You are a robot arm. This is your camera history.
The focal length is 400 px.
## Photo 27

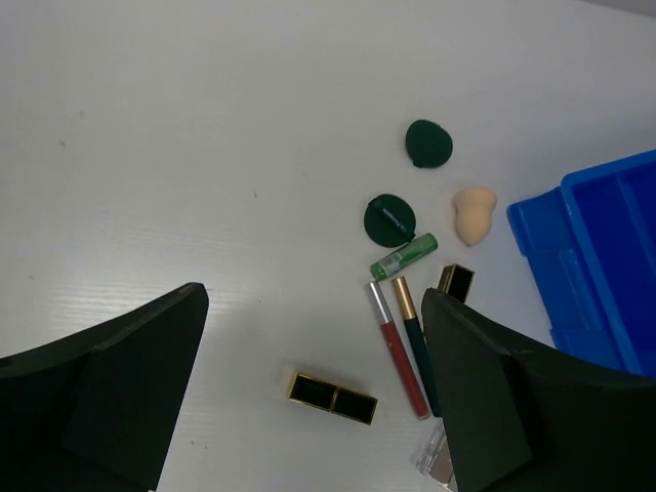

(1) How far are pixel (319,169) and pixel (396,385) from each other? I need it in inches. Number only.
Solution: 8.4
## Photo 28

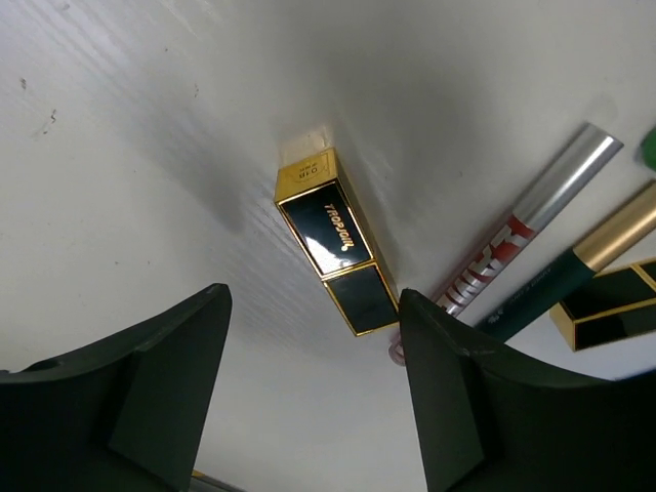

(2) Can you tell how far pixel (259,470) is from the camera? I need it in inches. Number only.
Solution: 11.5
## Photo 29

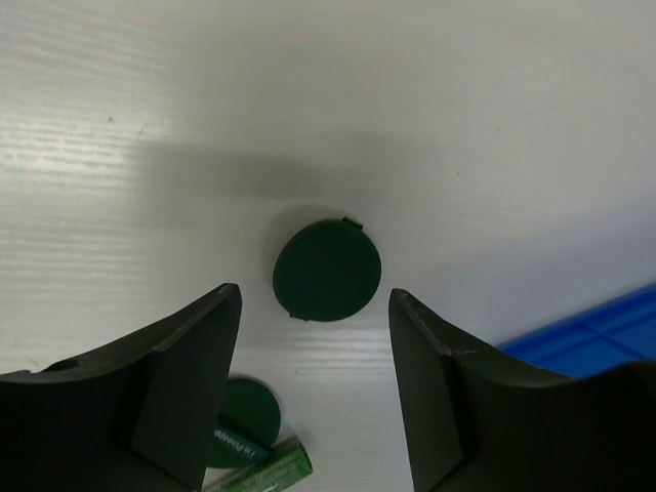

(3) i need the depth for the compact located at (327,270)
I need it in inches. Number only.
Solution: 7.4
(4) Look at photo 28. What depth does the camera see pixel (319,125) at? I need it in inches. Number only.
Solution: 5.3
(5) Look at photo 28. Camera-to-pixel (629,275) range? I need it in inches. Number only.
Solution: 6.9
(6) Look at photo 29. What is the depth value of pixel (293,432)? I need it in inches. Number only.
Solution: 8.6
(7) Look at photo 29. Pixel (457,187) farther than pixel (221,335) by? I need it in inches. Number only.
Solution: 3.0
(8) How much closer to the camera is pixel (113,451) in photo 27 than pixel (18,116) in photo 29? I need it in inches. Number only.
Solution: 2.1
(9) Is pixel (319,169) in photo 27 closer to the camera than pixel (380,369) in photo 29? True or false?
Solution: False
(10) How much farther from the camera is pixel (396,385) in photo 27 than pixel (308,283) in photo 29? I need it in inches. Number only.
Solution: 7.1
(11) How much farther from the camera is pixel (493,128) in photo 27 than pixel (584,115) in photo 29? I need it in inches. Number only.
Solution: 9.0
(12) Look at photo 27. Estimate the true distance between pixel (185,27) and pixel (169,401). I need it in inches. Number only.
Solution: 15.1
